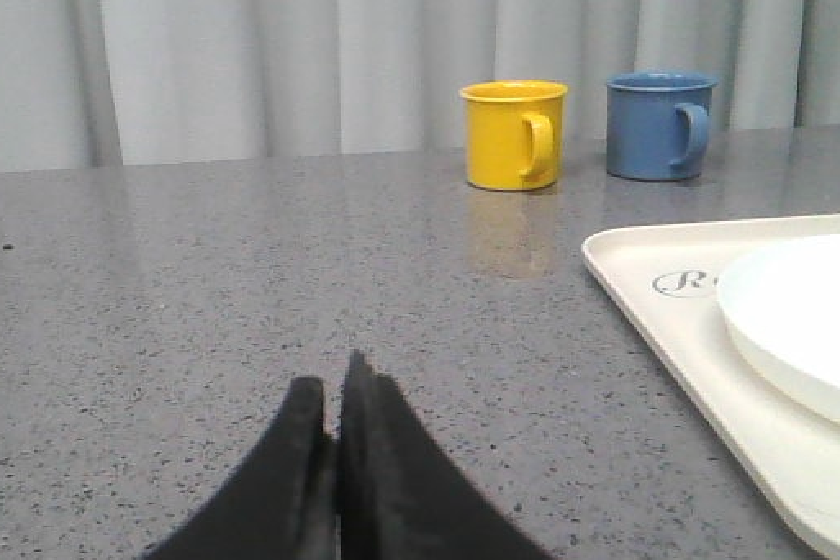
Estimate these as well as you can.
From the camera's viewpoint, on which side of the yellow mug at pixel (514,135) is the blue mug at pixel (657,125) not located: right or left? left
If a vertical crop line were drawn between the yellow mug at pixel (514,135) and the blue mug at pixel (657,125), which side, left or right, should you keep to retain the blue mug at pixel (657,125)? right
